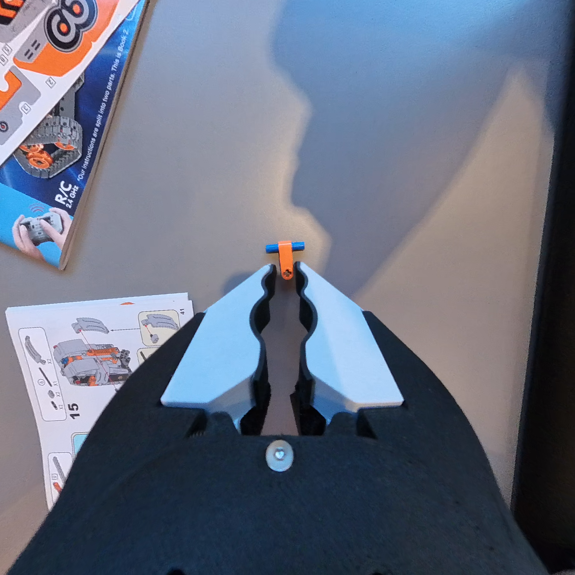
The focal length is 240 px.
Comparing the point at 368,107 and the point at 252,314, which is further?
the point at 368,107

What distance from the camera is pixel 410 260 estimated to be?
0.504 feet

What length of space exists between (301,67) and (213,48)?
5.1 cm

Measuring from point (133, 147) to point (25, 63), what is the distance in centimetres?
7.0

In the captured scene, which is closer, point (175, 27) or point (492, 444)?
point (175, 27)

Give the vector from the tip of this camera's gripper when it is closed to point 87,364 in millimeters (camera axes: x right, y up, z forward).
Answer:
(-138, -68, 15)

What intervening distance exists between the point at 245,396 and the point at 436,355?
5.80 inches

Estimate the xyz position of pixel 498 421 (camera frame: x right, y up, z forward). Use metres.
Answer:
(0.149, -0.095, 0.170)

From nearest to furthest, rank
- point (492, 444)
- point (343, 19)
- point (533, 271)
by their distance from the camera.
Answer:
point (343, 19) < point (533, 271) < point (492, 444)

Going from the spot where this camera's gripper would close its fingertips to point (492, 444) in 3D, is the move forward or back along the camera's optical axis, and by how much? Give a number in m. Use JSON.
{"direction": "forward", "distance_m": 0.021}

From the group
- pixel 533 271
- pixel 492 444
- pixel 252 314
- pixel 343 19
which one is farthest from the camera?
pixel 492 444

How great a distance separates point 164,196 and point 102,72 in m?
0.072

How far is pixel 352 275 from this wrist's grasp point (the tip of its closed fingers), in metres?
0.043

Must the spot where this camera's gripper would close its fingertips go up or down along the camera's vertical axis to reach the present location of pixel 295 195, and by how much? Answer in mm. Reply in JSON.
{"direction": "up", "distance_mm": 42}

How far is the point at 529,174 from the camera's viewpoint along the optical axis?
0.470 feet

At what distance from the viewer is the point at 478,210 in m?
0.147

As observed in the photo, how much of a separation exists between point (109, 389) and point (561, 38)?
13.66 inches

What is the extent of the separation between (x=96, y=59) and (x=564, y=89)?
0.263 m

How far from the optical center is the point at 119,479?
1.96 inches

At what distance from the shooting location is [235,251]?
0.508 ft

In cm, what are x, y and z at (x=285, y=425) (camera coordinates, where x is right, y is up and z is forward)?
(-0.1, -10.0, 17.5)

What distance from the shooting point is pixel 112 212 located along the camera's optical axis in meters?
0.152

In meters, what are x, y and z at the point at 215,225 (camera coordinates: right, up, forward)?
(-0.045, 0.039, 0.152)

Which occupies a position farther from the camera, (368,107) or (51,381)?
(51,381)

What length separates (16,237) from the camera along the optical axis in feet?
0.492

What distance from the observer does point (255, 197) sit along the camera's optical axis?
0.489 ft

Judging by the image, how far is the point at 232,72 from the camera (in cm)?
13.8
